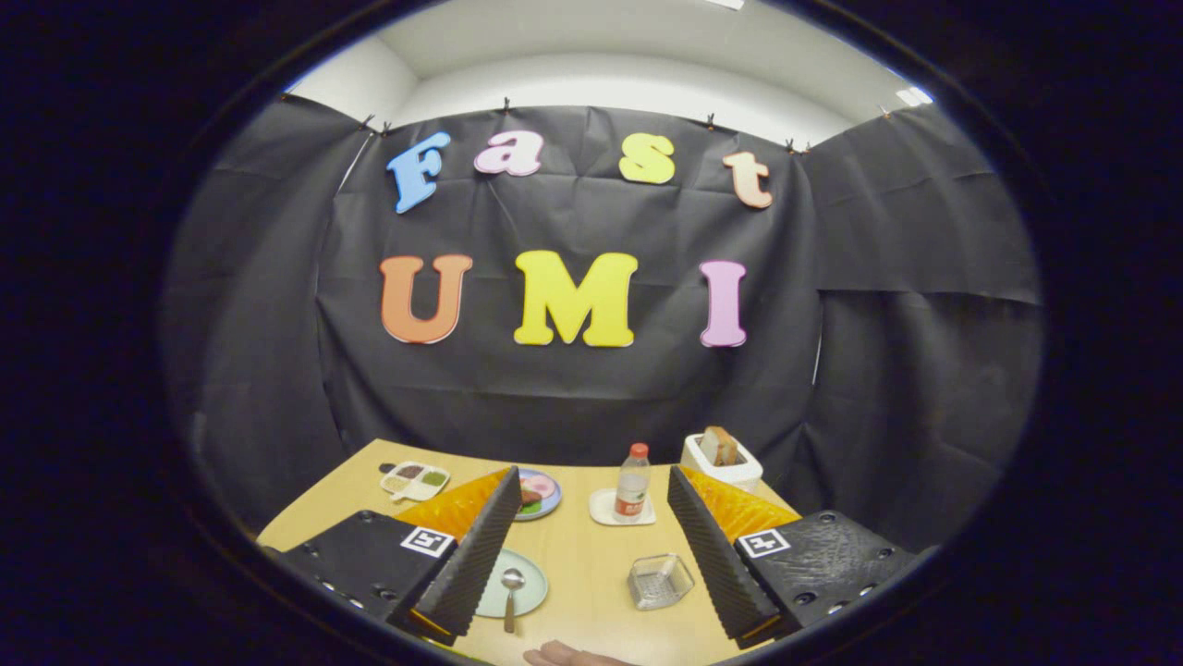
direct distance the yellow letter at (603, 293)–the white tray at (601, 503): 25 inches
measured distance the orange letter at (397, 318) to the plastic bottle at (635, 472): 33 inches
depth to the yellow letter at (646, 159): 33 inches
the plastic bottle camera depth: 19 inches
